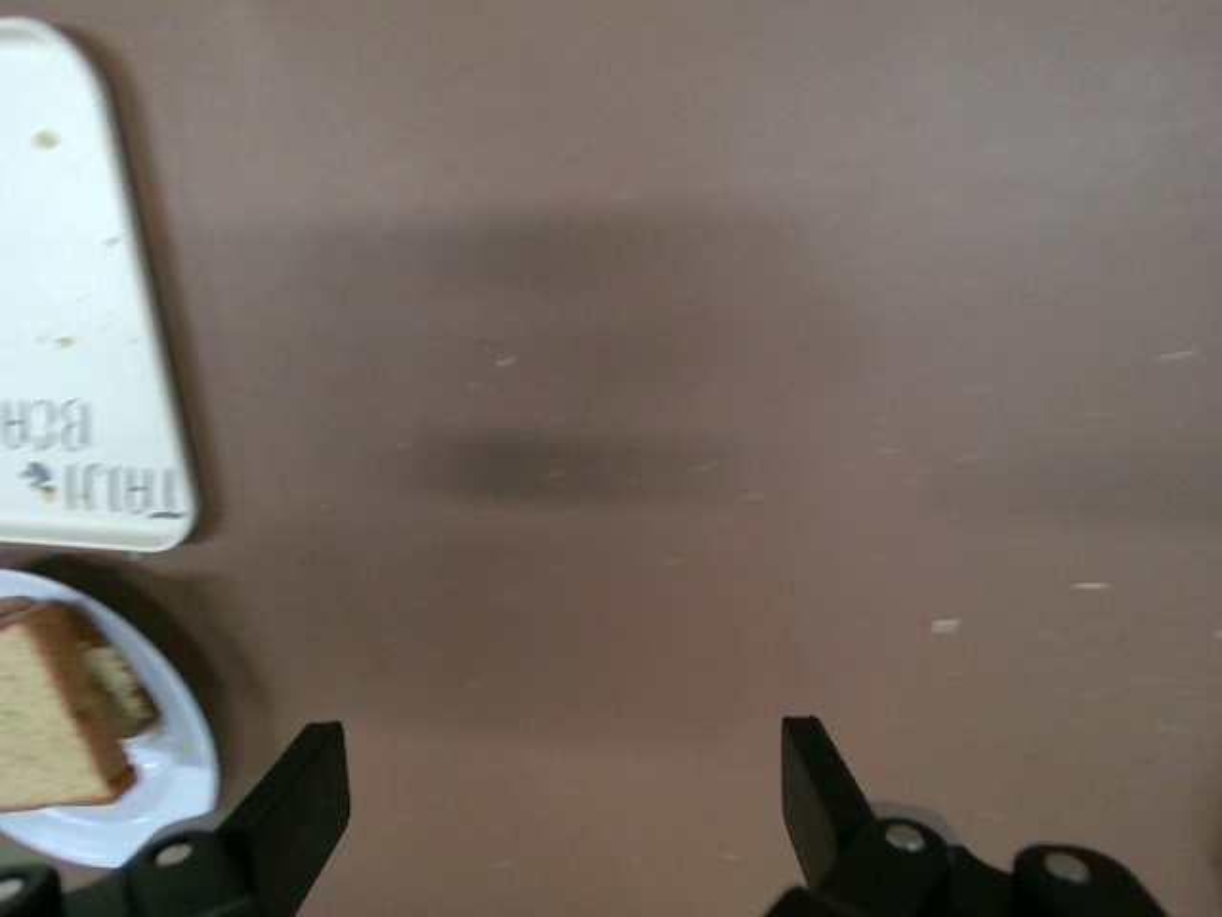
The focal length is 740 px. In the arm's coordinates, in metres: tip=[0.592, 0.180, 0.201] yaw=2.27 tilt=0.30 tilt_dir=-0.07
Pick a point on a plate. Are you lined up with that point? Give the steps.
Plate: pixel (172, 755)
Spot straight below the gripper: (679, 449)
Error right in the image ≈ -0.301 m
Error up in the image ≈ -0.201 m
Image right, in the arm's axes = (cos(yaw), sin(yaw)) = (cos(2.27), sin(2.27)) = (-0.644, 0.765)
Image up, in the arm's axes = (-sin(yaw), cos(yaw)) = (-0.765, -0.644)
Move = error right × image right + error up × image up = -0.301 × (-0.644, 0.765) + (-0.201) × (-0.765, -0.644) = (0.348, -0.101) m
New position = tip + move = (0.592, 0.180) + (0.348, -0.101) = (0.940, 0.079) m
Distance to move = √(0.348² + (-0.101)²) = 0.362 m
Lined up (within 0.02 m)? 0.362 ≥ 0.02, so no
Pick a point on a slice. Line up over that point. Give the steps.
Slice: pixel (62, 753)
Spot straight below the gripper: (679, 449)
Error right in the image ≈ -0.320 m
Error up in the image ≈ -0.162 m
Image right, in the arm's axes = (cos(yaw), sin(yaw)) = (cos(2.27), sin(2.27)) = (-0.644, 0.765)
Image up, in the arm's axes = (-sin(yaw), cos(yaw)) = (-0.765, -0.644)
Move = error right × image right + error up × image up = -0.320 × (-0.644, 0.765) + (-0.162) × (-0.765, -0.644) = (0.330, -0.140) m
New position = tip + move = (0.592, 0.180) + (0.330, -0.140) = (0.922, 0.040) m
Distance to move = √(0.330² + (-0.140)²) = 0.358 m
Already lined up (within 0.02 m)? 0.358 ≥ 0.02, so no
